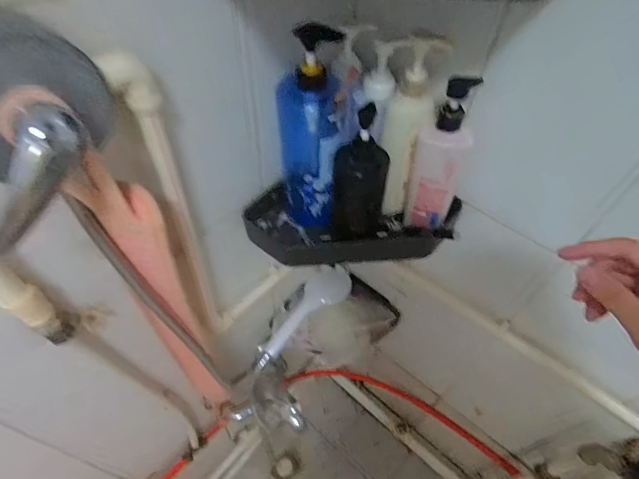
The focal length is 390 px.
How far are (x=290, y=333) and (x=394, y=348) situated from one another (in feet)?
1.173

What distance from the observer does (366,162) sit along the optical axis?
50.1 centimetres

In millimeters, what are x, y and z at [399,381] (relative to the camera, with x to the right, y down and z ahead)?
(225, 394, 1085)

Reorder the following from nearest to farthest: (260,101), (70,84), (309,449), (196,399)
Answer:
1. (70,84)
2. (260,101)
3. (196,399)
4. (309,449)

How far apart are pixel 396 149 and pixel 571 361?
43.8 centimetres

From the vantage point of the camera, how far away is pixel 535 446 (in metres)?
0.855

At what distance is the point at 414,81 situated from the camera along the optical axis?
459mm

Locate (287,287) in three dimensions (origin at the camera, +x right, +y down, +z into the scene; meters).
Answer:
(-0.068, 0.105, 0.857)

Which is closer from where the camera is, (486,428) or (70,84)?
(70,84)

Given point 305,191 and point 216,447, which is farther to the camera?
point 216,447

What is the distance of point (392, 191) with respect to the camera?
0.572 meters

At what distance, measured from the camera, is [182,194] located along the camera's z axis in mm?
422

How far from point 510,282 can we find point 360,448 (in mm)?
939

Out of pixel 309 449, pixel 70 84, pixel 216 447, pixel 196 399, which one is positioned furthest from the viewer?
pixel 309 449

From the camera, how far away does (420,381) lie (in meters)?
1.042

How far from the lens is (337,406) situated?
135.4 centimetres

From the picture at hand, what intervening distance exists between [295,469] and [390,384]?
0.430m

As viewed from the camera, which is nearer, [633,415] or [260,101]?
[260,101]

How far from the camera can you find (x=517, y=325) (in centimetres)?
65.0

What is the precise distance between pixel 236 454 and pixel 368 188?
3.214ft

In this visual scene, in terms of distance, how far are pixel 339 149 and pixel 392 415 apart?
3.282ft

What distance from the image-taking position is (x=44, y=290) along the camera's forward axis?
1.246ft

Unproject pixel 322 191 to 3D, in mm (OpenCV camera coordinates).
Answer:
(5, -66, 542)
